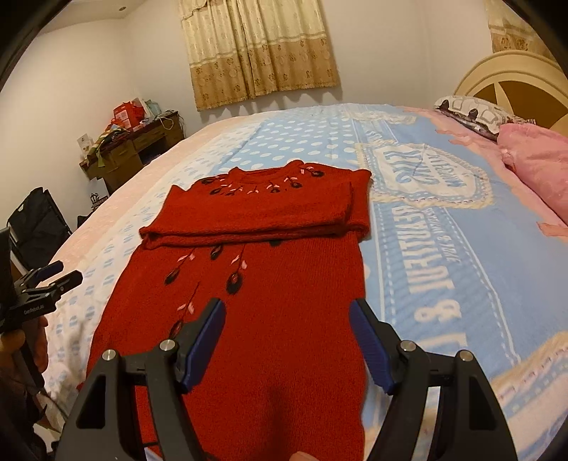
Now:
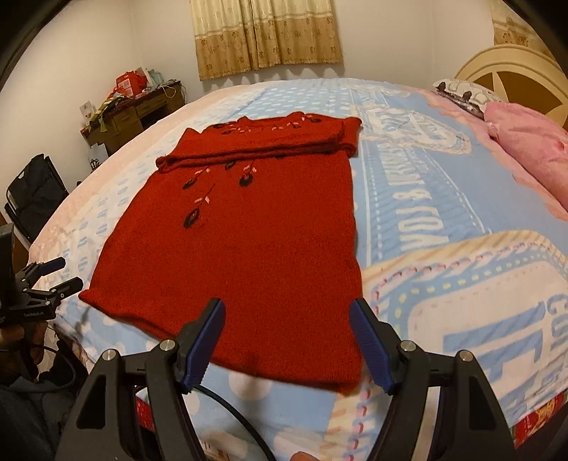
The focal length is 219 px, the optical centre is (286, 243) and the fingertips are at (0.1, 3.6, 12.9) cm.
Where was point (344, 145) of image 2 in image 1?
[354, 225]
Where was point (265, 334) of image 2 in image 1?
out of view
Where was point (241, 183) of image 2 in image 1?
[229, 288]
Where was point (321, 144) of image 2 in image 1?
[326, 226]
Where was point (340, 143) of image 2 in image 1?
[349, 222]
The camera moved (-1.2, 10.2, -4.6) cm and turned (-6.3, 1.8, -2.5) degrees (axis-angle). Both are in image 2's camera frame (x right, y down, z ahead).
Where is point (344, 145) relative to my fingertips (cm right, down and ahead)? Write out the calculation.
Match in image 1: (354, 225)
Lens distortion: too large to triangulate
Depth ≈ 29.8 cm
Right of the camera ≈ 8.8 cm
Down from the camera ≈ -14.9 cm
From the fingertips = (right, down, depth) - fingertips = (8.8, -14.9, 29.8) - (0.1, 3.6, 12.9) = (8.7, -18.5, 16.9) cm
Between the fingers? no
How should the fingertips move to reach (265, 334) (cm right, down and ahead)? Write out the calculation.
Match in image 1: out of view, so can't triangulate
Depth ≈ 14.4 cm
Right of the camera ≈ -1.5 cm
Down from the camera ≈ 6.4 cm
From the fingertips = (right, down, depth) - fingertips = (-1.5, 6.4, 14.4) - (0.1, 3.6, 12.9) = (-1.6, 2.8, 1.5) cm
Between the fingers? no
